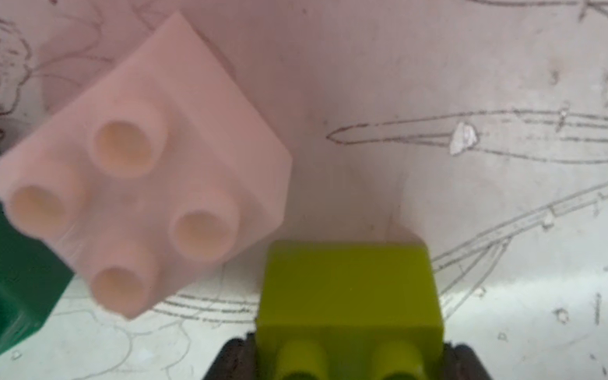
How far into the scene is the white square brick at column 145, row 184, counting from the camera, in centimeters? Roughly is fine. 8 cm
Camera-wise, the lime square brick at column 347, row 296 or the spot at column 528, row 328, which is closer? The lime square brick at column 347, row 296
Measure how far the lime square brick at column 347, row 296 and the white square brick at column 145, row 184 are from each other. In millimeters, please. 39 mm
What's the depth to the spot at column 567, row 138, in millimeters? 92 mm
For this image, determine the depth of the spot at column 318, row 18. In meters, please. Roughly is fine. 0.08 m
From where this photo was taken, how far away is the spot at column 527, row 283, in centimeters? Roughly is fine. 11 cm
